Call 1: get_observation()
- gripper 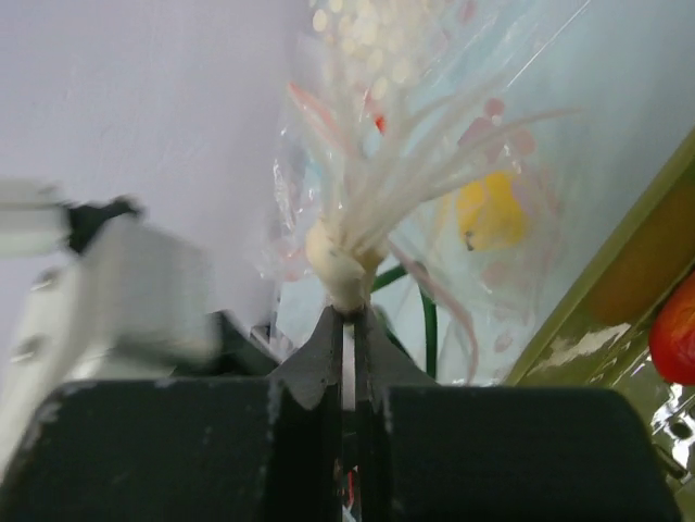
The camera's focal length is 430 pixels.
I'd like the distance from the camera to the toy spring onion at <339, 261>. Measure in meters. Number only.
0.140
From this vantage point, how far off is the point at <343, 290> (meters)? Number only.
0.141
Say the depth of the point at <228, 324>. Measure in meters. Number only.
0.160
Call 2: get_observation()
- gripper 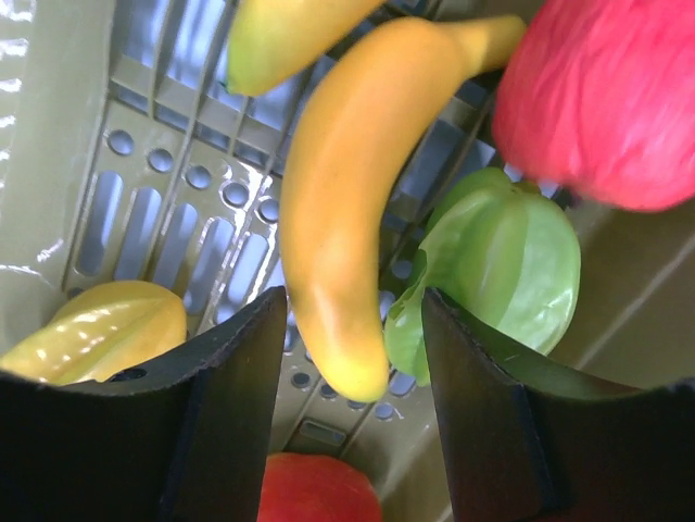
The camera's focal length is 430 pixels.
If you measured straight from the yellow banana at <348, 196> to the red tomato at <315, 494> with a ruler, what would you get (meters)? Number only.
0.156
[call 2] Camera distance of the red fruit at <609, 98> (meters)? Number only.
0.113
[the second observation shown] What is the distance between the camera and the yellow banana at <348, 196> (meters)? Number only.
0.144
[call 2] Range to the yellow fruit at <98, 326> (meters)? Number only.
0.168
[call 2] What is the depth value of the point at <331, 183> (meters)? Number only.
0.142
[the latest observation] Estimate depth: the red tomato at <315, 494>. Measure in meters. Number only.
0.213
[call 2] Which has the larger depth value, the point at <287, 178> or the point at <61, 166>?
point at <61, 166>
